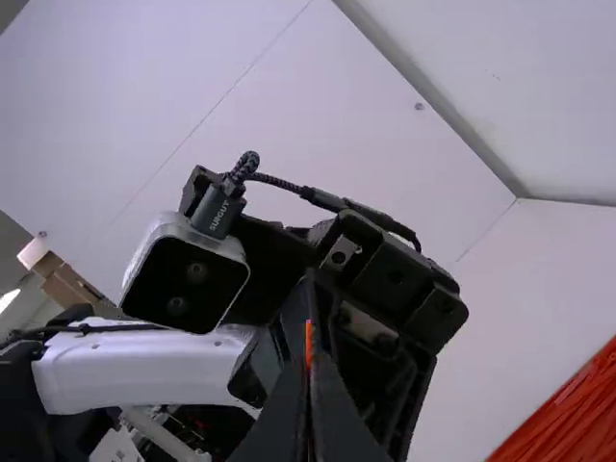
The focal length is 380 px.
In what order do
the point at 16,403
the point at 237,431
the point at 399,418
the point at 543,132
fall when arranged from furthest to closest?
the point at 237,431
the point at 543,132
the point at 16,403
the point at 399,418

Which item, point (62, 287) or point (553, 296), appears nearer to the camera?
point (553, 296)

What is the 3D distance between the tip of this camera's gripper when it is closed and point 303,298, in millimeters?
52

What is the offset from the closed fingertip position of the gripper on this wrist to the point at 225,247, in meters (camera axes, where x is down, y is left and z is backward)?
(-0.030, 0.035, -0.061)

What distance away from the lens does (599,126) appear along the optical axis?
520 mm

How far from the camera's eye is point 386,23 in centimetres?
74.7

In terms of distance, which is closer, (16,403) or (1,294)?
(16,403)

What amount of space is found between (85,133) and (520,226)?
2.925 feet

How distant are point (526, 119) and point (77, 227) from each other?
34.72 inches

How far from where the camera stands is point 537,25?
0.471m

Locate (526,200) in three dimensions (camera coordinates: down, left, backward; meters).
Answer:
(-0.074, -0.463, -0.800)

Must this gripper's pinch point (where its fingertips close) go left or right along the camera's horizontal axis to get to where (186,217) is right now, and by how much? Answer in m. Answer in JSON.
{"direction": "left", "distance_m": 0.052}

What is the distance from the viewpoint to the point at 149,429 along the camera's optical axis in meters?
1.070

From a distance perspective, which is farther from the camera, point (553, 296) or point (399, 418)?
point (553, 296)

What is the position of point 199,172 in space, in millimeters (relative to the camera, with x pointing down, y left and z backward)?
(-28, 49, -170)

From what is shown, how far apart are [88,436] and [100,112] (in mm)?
647

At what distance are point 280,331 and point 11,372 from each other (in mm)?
223

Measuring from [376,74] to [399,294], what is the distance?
2.351 feet

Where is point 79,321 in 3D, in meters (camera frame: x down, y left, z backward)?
(0.072, 0.191, -0.312)

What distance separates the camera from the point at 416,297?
16.3 centimetres

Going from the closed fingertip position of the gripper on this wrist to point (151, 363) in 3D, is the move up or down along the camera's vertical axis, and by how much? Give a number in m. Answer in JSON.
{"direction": "down", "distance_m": 0.056}

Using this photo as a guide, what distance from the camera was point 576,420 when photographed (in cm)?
39.6

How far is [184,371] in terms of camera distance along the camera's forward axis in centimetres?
26.6

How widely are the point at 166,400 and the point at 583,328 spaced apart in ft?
1.635

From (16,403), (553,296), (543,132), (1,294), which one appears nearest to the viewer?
(16,403)

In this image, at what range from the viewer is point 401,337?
155mm

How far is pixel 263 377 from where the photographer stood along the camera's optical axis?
14.9 cm
